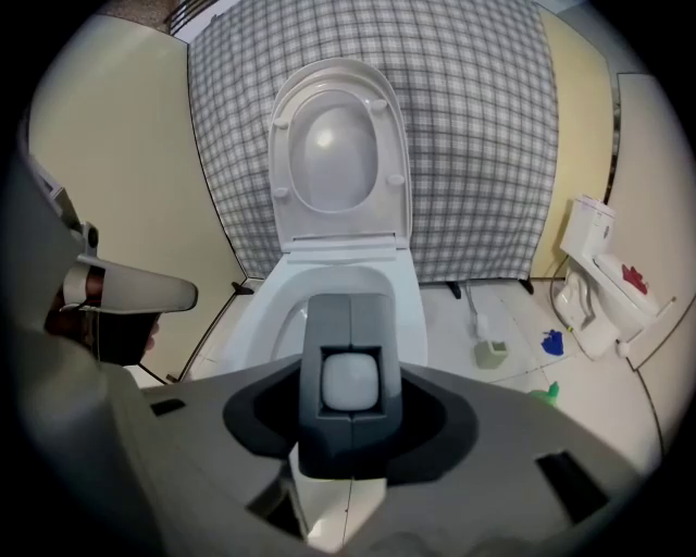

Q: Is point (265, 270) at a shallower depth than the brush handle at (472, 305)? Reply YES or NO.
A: NO
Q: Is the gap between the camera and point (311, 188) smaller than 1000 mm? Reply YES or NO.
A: YES
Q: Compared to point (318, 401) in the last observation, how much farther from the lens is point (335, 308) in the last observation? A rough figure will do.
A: around 29 mm
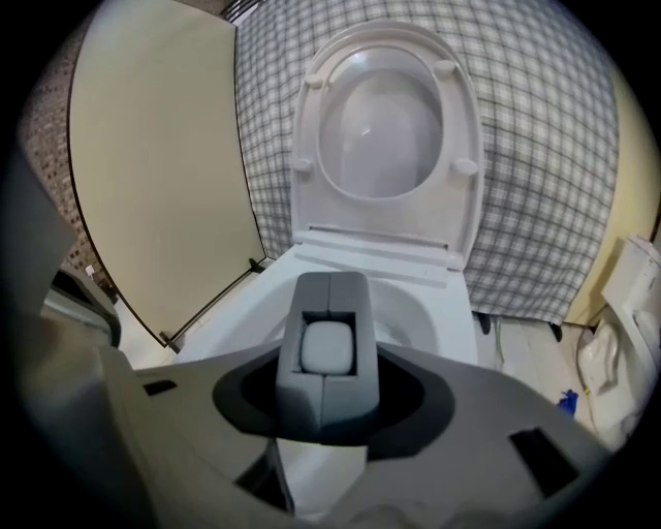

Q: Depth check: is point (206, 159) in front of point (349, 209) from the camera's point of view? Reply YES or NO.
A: NO
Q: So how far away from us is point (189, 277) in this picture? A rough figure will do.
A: around 677 mm
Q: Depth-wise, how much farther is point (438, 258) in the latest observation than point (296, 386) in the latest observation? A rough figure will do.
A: around 187 mm
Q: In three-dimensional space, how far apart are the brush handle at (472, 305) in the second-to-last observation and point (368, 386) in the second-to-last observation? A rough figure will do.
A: around 941 mm
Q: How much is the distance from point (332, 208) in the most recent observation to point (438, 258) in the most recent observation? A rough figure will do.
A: around 227 mm
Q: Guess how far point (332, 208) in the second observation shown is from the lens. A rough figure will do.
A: around 314 mm
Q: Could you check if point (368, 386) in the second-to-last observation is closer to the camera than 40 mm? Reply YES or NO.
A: NO
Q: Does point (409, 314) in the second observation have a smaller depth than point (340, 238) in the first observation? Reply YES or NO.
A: YES
